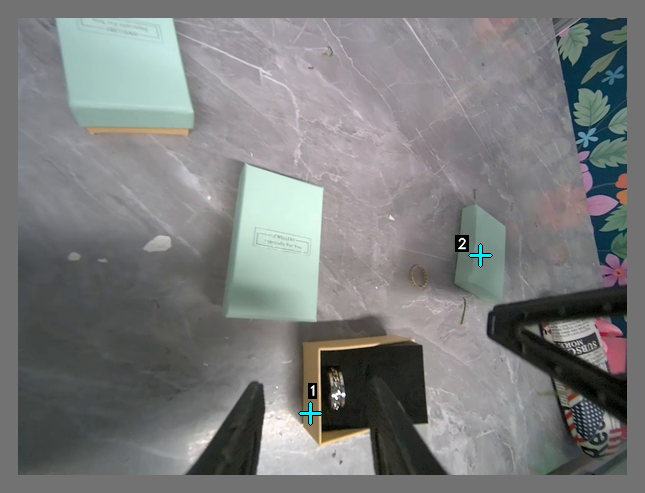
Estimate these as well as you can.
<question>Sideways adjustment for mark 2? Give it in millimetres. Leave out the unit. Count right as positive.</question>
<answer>155</answer>
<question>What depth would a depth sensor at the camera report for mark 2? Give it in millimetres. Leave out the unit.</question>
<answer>249</answer>
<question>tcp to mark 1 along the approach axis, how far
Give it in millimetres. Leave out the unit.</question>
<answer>33</answer>
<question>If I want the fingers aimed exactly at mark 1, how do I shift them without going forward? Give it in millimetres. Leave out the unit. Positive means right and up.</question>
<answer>[-6, -64]</answer>
